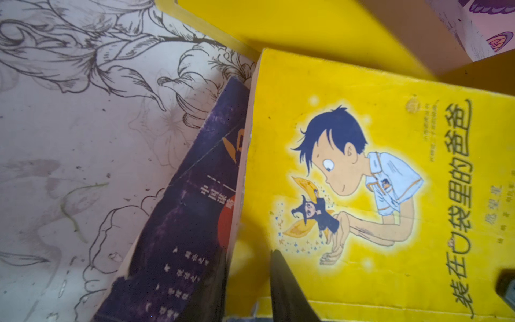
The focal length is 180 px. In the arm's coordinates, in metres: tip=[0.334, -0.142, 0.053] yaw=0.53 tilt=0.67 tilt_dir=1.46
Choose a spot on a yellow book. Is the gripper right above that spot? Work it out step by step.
Yellow book: at (376, 189)
Where the gripper would land: (245, 261)
Error right in the picture ~ 0.086 m
Error up in the picture ~ 0.032 m
Picture right, in the arm's axes = (cos(yaw), sin(yaw)) = (cos(0.53), sin(0.53)) = (0.863, 0.506)
Picture up, in the arm's axes = (-sin(yaw), cos(yaw)) = (-0.506, 0.863)
Move = error right * picture right + error up * picture up = 0.086 * (0.863, 0.506) + 0.032 * (-0.506, 0.863) = (0.058, 0.071) m
Target = tip + move = (0.334, -0.142) + (0.058, 0.071) = (0.392, -0.071) m
Distance to move = sqrt(0.058**2 + 0.071**2) = 0.092 m
Lined up (within 0.02 m)? 0.092 >= 0.02, so no
